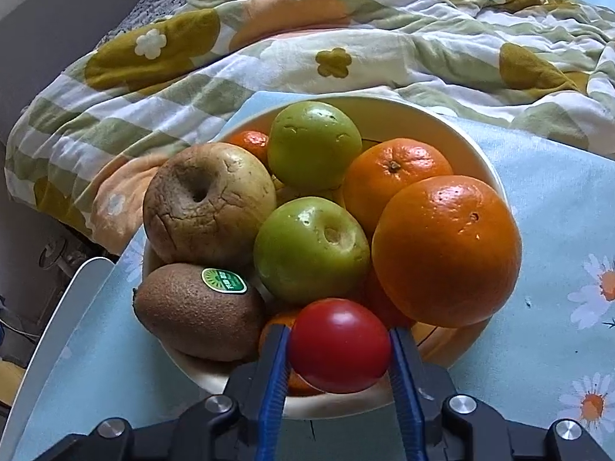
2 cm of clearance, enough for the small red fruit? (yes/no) no
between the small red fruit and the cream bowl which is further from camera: the cream bowl
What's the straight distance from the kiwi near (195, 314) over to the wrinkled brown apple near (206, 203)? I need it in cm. 5.2 cm
